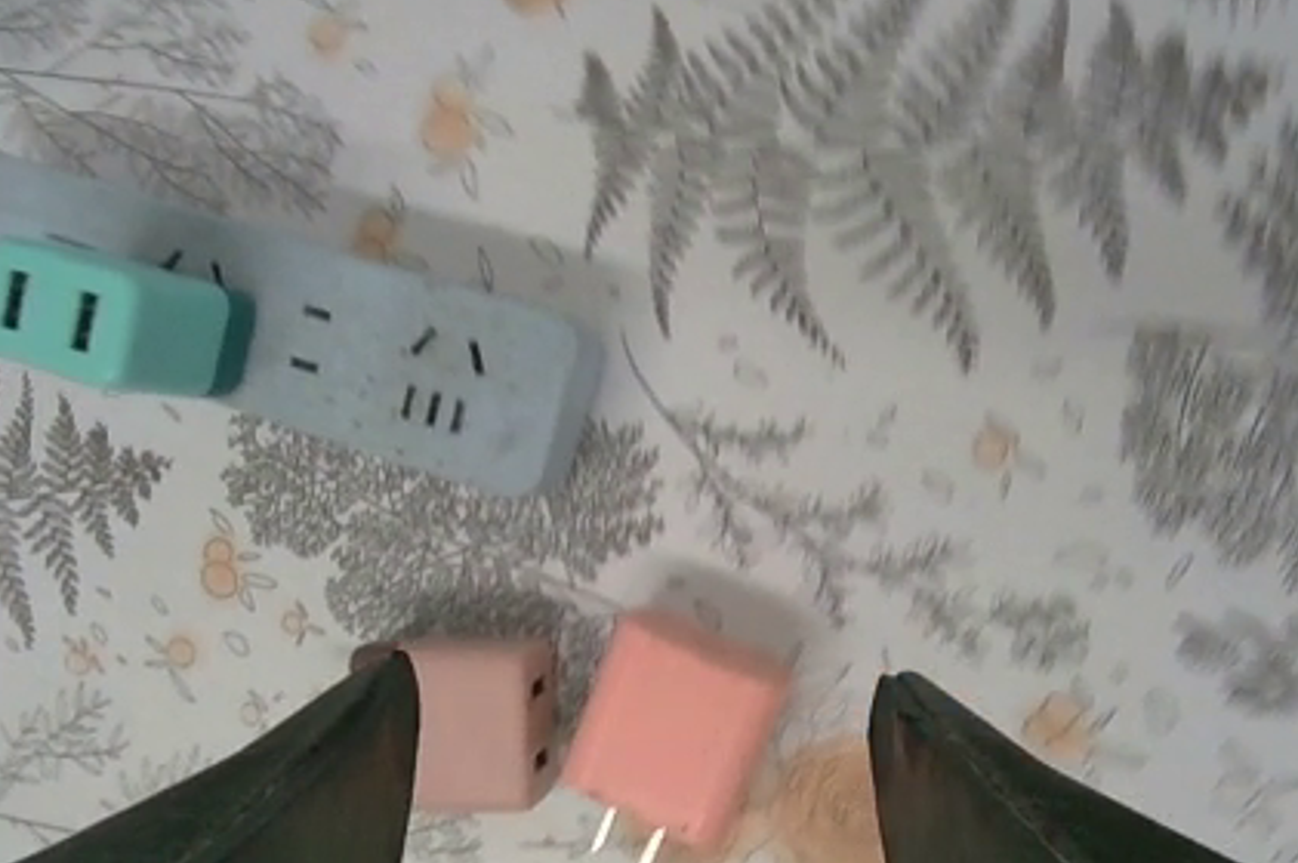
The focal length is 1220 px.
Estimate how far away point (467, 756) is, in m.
0.286
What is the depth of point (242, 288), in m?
0.292
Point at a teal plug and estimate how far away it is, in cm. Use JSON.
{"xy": [90, 319], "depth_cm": 25.5}
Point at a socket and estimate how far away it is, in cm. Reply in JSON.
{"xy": [460, 386], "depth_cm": 28.0}
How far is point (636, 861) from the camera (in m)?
0.306
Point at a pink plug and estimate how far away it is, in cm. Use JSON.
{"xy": [689, 704], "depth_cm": 27.2}
